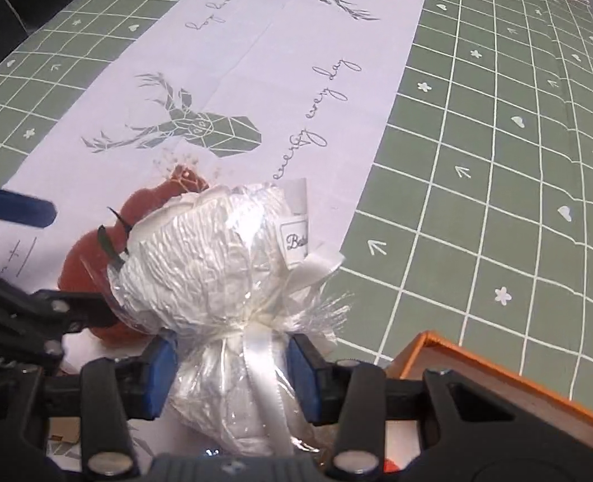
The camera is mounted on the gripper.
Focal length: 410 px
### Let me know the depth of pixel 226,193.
around 13.6 cm

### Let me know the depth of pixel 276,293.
around 13.9 cm

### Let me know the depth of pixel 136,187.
around 31.5 cm

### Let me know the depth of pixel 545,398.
around 13.0 cm

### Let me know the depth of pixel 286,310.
around 14.2 cm

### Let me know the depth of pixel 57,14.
around 47.3 cm

